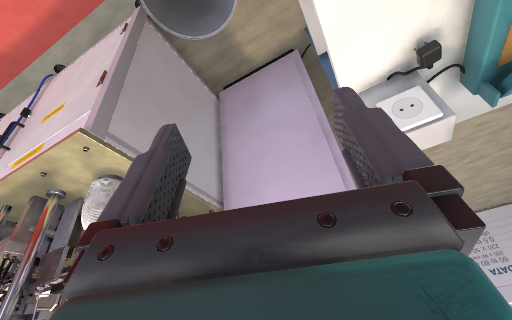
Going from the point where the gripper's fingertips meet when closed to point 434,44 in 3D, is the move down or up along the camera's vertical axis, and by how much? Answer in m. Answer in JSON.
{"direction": "up", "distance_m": 0.187}

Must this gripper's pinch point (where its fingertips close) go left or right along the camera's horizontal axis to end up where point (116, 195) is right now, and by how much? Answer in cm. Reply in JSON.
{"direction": "left", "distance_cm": 5.9}

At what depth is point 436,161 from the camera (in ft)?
8.275

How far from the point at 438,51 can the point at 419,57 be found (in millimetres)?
29

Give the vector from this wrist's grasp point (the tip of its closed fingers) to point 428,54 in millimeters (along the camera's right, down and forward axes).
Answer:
(313, -171, 289)

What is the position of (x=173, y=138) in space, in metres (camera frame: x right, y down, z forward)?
(-0.048, -0.012, 0.141)

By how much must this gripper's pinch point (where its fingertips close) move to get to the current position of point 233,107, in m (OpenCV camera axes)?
(-0.120, -0.260, 1.149)

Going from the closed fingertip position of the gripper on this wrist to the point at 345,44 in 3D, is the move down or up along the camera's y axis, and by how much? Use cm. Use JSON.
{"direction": "up", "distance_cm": 19.5}

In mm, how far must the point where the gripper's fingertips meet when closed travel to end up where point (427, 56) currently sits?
460

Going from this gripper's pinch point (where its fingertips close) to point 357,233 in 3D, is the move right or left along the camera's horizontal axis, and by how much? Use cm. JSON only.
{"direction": "right", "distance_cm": 2.3}

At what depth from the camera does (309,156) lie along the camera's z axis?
0.915m

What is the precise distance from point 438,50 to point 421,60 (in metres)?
0.028

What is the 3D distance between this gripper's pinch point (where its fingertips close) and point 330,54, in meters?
0.392

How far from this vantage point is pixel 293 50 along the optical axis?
52.83 inches

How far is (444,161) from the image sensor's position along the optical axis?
2542 millimetres

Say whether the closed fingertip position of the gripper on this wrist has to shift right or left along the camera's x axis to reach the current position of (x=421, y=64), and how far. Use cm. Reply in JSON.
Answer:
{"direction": "right", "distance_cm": 31.5}

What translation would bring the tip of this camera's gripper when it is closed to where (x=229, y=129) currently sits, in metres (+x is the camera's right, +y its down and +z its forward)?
(-0.134, -0.133, 1.073)

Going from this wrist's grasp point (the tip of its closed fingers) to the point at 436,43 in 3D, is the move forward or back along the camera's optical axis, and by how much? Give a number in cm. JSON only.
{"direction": "forward", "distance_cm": 28.4}

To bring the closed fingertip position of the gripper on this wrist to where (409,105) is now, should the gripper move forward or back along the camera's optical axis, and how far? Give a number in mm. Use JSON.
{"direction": "forward", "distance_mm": 312}

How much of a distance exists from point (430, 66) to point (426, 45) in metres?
0.048
